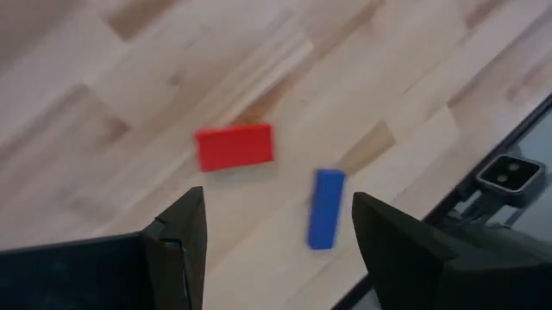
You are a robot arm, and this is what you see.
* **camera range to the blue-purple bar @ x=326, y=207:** 26.8 centimetres
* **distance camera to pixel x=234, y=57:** 21.8 centimetres
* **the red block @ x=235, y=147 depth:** 22.4 centimetres
